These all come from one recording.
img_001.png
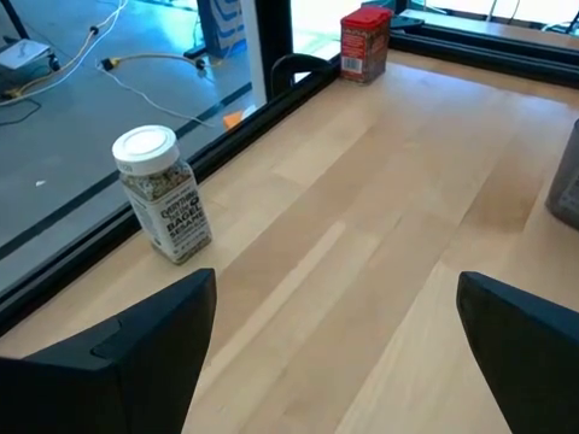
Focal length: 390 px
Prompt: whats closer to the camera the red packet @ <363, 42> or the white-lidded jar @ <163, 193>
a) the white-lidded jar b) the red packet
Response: a

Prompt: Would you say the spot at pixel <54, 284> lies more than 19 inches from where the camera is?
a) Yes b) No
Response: b

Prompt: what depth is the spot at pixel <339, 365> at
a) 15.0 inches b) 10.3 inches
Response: b

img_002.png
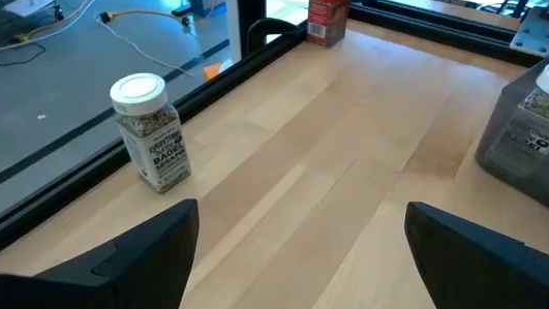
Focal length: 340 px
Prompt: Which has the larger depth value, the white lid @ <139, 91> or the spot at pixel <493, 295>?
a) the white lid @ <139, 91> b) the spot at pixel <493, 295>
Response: a

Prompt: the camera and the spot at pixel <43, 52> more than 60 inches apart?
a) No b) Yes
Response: b

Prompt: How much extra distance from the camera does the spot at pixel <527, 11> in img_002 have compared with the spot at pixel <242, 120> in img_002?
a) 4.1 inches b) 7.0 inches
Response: b

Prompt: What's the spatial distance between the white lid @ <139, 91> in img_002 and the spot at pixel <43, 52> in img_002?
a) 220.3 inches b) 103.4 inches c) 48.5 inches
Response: b

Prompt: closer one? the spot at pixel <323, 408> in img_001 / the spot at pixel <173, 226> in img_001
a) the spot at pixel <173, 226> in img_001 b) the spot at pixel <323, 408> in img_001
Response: b

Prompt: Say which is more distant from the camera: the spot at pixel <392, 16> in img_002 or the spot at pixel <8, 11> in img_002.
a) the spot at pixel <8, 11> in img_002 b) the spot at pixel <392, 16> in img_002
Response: a

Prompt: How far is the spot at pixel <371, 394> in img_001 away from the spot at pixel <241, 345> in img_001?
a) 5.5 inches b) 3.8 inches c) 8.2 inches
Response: b

